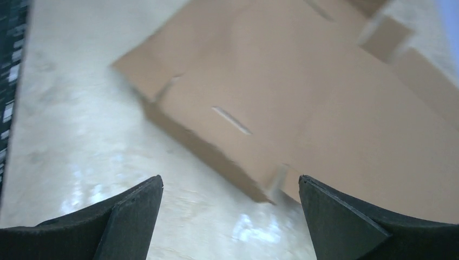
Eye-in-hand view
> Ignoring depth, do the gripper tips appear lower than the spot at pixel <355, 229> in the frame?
no
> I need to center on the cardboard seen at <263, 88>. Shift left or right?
right
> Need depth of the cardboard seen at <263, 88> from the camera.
33.4cm
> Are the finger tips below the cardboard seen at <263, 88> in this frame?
yes
